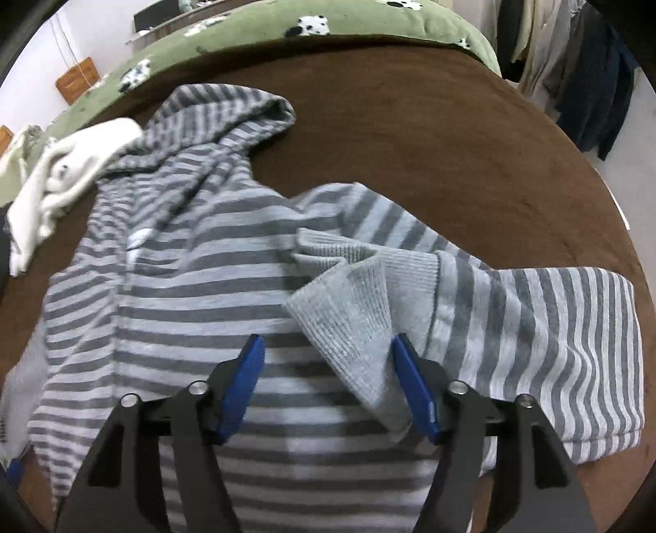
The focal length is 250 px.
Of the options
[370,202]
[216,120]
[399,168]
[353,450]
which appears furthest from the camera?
[216,120]

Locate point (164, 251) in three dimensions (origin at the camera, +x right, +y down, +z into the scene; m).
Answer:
(-0.125, -0.016, 0.165)

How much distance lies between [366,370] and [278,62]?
52.8cm

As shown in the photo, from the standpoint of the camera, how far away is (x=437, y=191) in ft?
0.59

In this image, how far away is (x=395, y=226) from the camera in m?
0.15

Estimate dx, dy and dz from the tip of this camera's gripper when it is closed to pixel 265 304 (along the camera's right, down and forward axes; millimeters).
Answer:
(-35, -18, 8)

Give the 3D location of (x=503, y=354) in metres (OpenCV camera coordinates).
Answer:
(0.096, 0.045, 0.107)

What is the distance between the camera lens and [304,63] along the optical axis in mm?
338

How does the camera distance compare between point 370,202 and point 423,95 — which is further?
point 423,95

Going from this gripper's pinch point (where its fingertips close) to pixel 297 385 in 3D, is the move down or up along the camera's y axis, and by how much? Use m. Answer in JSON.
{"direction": "down", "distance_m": 0.020}

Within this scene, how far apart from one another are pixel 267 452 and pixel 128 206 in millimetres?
255

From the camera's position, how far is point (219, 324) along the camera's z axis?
0.442 feet

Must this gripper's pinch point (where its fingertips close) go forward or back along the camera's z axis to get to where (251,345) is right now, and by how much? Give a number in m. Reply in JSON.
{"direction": "back", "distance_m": 0.025}

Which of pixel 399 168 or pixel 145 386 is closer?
pixel 145 386

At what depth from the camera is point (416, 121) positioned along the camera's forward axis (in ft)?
0.74

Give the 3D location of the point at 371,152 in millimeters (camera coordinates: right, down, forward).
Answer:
(40, -107, 206)

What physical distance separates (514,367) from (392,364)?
0.245 feet

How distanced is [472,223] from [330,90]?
257 millimetres

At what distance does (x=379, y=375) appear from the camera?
0.351ft

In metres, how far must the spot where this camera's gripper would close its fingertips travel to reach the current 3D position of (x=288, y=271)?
0.04

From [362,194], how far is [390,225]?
0.087ft

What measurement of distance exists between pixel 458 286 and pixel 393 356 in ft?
0.17

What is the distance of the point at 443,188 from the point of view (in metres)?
0.18

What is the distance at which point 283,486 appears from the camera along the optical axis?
0.299ft

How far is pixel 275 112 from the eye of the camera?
8.85 inches

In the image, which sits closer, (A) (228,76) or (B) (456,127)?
(B) (456,127)

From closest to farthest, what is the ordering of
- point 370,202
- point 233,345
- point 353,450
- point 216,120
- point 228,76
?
point 353,450 < point 233,345 < point 370,202 < point 216,120 < point 228,76
